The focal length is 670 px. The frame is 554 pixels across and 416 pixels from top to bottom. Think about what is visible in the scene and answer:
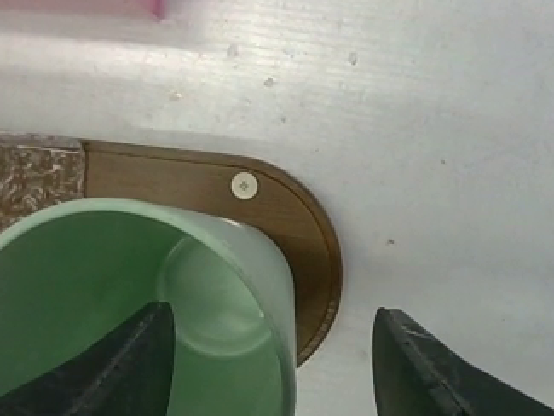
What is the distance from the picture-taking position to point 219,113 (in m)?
0.304

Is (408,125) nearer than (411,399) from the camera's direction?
No

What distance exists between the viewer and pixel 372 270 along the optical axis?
0.300m

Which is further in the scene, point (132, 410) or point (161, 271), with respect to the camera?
point (161, 271)

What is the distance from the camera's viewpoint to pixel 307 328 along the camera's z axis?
0.909 ft

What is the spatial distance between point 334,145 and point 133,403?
0.674 feet

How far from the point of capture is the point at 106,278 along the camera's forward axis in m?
0.234

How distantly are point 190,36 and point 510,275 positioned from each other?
17.7cm

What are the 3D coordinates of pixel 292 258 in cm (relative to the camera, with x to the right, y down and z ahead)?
(0.6, 2.1, 27.6)

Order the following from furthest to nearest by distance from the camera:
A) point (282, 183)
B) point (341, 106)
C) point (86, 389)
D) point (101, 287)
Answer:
point (341, 106)
point (282, 183)
point (101, 287)
point (86, 389)

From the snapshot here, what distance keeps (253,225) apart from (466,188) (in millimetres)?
95

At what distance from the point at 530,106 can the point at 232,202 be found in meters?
0.133

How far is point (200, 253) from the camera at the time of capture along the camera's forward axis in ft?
0.948

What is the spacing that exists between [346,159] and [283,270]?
0.251 feet

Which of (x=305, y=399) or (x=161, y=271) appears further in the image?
(x=305, y=399)

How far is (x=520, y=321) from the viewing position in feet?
0.961

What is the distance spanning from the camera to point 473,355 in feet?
0.974

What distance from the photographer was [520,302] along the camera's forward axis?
292 mm

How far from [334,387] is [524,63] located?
0.165 m

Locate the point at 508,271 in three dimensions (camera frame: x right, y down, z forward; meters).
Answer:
(0.102, 0.028, 0.292)

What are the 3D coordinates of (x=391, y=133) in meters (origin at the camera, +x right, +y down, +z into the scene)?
(0.050, -0.032, 0.294)

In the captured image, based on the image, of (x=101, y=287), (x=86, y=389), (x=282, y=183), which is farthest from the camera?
(x=282, y=183)

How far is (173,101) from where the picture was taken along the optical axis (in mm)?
306
